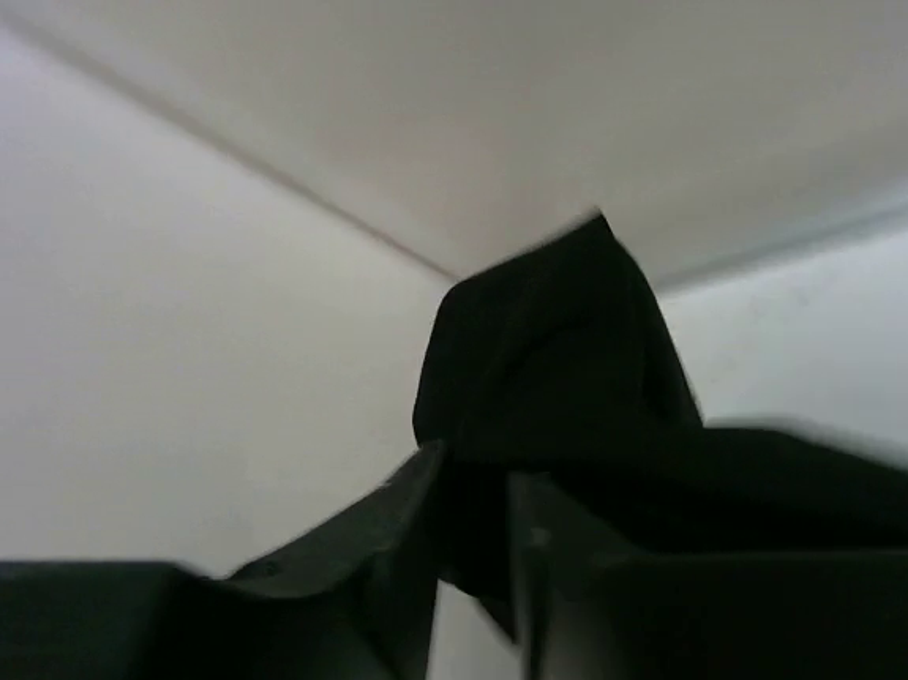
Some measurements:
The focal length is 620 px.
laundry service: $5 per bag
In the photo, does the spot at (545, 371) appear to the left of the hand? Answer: no
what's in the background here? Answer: it's plain, pale walls and a ceiling meeting in a corner.
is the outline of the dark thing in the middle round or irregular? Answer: irregular, with a pointed top
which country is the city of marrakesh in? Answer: morocco
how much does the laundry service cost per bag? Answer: $5
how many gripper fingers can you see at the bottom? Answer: two
